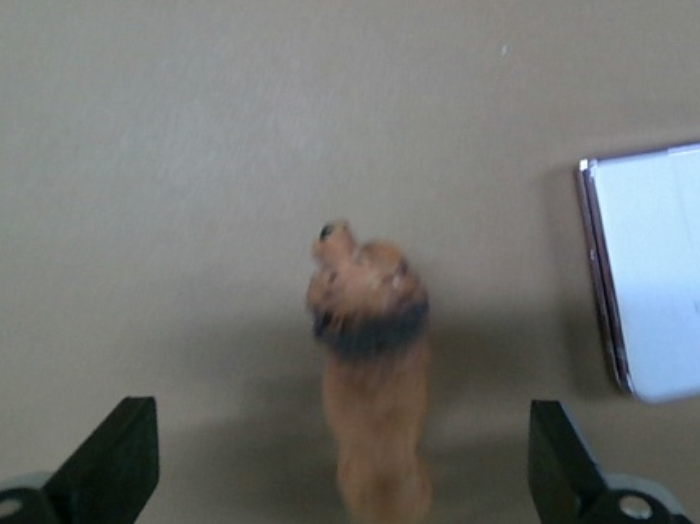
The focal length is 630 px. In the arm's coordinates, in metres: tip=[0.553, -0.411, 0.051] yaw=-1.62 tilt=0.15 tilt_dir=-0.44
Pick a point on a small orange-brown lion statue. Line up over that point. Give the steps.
Small orange-brown lion statue: at (374, 404)
Going straight down, the gripper lands at: (345, 407)
Offset right in the picture: about 0.008 m
Offset up in the picture: about 0.001 m
Picture right, in the arm's axes = (cos(yaw), sin(yaw)) = (cos(-1.62), sin(-1.62)) = (-0.049, -0.999)
Picture up, in the arm's axes = (-sin(yaw), cos(yaw)) = (0.999, -0.049)
Move = offset right * picture right + offset up * picture up = 0.008 * (-0.049, -0.999) + 0.001 * (0.999, -0.049) = (0.001, -0.008) m
Target = tip + move = (0.553, -0.411) + (0.001, -0.008) = (0.554, -0.419) m
Length of the move = sqrt(0.001^2 + (-0.008)^2) = 0.008 m
Already lined up (within 0.02 m)? 0.008 < 0.02, so yes
